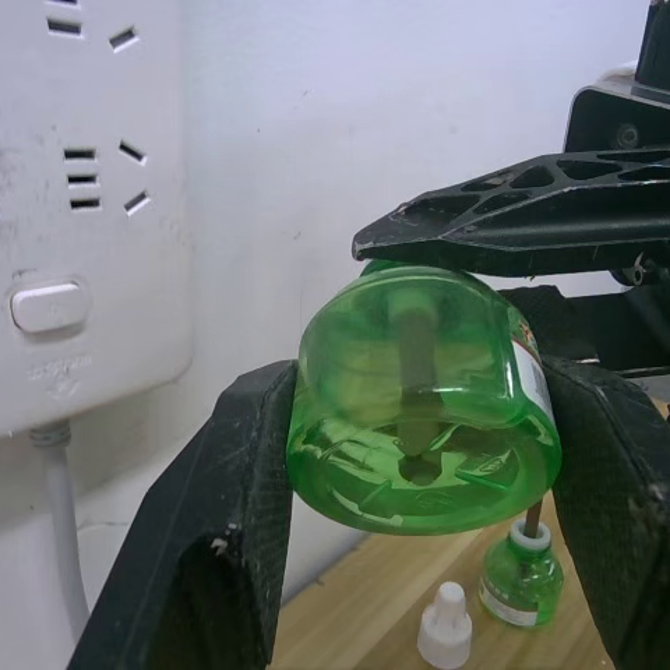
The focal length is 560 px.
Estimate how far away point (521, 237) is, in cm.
9.5
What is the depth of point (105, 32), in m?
0.135
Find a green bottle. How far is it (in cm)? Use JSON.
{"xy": [425, 436], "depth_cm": 7.9}
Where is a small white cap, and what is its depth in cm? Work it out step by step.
Pixel: (444, 635)
Opposite edges: (420, 626), (471, 626)
Span in pixels = 471 − 420 = 51 px
Actual span ≈ 2.5 cm
Distance from the camera = focal length × actual span ÷ span in pixels = 560 × 2.5 ÷ 51 = 27.5 cm
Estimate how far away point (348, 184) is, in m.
0.269
